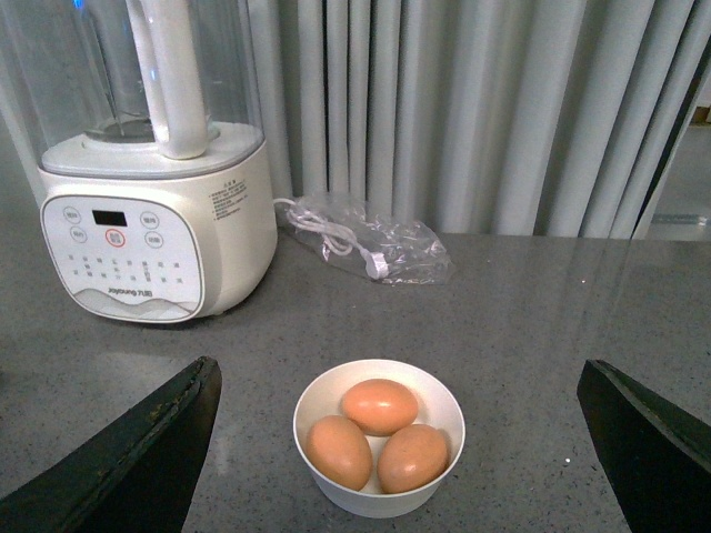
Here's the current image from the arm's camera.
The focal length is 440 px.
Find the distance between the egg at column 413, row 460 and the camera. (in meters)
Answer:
Roughly 0.281 meters.
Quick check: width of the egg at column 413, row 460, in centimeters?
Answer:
Close to 4.9 centimeters.
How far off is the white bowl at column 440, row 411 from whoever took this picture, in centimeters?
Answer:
I'd say 33.0 centimeters.
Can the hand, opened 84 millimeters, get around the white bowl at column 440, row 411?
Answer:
no
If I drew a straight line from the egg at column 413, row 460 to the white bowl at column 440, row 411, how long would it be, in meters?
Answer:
Looks like 0.058 meters.
